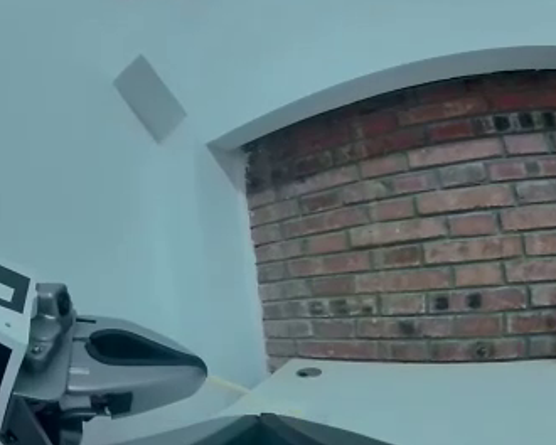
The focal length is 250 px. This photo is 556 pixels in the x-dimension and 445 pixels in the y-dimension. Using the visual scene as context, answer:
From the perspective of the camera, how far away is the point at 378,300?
1.962 feet

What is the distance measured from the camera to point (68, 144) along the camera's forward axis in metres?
0.55

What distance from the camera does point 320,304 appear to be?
670mm

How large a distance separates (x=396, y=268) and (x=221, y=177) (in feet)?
1.83

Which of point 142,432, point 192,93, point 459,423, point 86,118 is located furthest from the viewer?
point 192,93

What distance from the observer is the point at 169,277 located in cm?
69.0

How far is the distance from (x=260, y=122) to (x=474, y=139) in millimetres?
534

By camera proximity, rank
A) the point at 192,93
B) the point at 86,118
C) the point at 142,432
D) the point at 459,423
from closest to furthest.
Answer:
1. the point at 459,423
2. the point at 142,432
3. the point at 86,118
4. the point at 192,93

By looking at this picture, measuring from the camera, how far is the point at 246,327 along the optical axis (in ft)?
2.29

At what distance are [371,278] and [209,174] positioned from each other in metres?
0.53

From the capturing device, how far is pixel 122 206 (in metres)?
0.64

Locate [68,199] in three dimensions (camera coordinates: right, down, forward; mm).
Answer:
(-495, -84, 517)

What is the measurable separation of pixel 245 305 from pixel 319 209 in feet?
1.16

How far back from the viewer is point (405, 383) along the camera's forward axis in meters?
0.43

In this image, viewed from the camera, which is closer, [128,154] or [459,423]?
[459,423]

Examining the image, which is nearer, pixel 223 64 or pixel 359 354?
pixel 359 354

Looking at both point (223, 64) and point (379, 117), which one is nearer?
point (379, 117)

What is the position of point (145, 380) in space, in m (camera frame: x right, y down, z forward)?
(-0.083, 0.094, 0.124)

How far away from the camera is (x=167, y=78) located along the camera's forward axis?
0.68 metres

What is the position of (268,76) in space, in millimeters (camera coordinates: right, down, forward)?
(-21, -393, 678)

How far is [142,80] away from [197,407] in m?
0.97

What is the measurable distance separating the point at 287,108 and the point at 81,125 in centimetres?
53.9

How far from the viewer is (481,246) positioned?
506 mm
